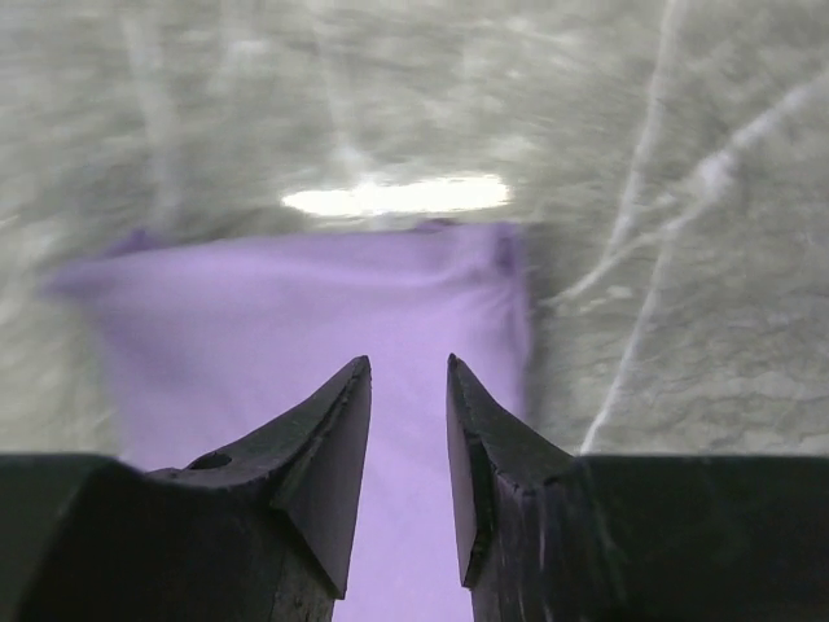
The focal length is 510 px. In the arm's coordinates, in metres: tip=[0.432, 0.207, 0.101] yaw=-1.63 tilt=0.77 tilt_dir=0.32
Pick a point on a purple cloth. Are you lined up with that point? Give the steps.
Purple cloth: pixel (220, 333)
Going straight down, the gripper lands at: (480, 317)
Gap right in the image ≈ -0.144 m
Gap up in the image ≈ -0.018 m
Image right, in the arm's axes = (cos(yaw), sin(yaw)) = (cos(-1.63), sin(-1.63)) = (-0.059, -0.998)
Image up, in the arm's axes = (-sin(yaw), cos(yaw)) = (0.998, -0.059)
Move = gap right × image right + gap up × image up = -0.144 × (-0.059, -0.998) + (-0.018) × (0.998, -0.059) = (-0.009, 0.145) m
Goal = tip + move = (0.432, 0.207) + (-0.009, 0.145) = (0.423, 0.352) m
Distance to move = √((-0.009)² + 0.145²) = 0.145 m
Lined up (within 0.02 m)? 0.145 ≥ 0.02, so no
